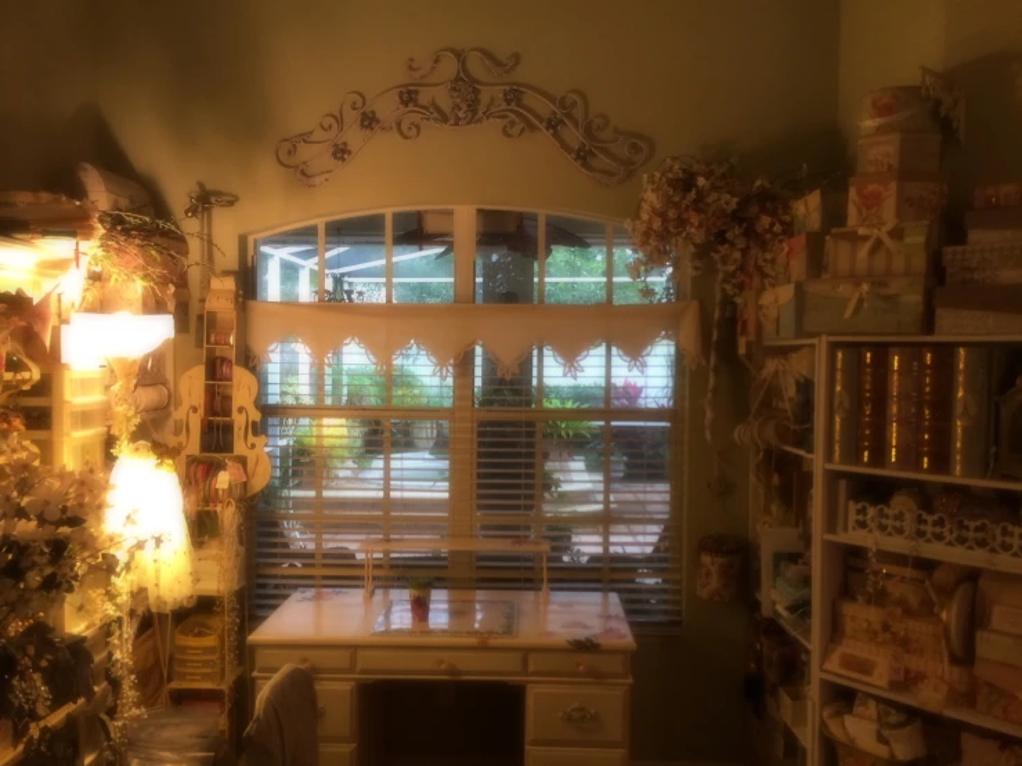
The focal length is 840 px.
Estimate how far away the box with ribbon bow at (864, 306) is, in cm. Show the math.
Edges: (800, 306), (927, 305)
Actual span ~ 36.7 cm
Apparent span = sqrt((927 - 800)**2 + (306 - 305)**2) = 127 px
Distance from the camera = focal length * actual span / apparent span = 840 * 36.7 / 127 = 242.7 cm
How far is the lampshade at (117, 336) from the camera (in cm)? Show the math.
Edges: (61, 336), (174, 336)
Actual span ~ 36.0 cm
Apparent span = 174 - 61 = 113 px
Distance from the camera = focal length * actual span / apparent span = 840 * 36.0 / 113 = 267.6 cm
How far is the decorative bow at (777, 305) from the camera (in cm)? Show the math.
Edges: (772, 287), (772, 322)
Actual span ~ 12.1 cm
Apparent span = 322 - 287 = 35 px
Distance from the camera = focal length * actual span / apparent span = 840 * 12.1 / 35 = 290.4 cm
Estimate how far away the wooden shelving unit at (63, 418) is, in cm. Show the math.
Edges: (65, 366), (65, 467)
Actual span ~ 31.3 cm
Apparent span = 467 - 366 = 101 px
Distance from the camera = focal length * actual span / apparent span = 840 * 31.3 / 101 = 260.3 cm
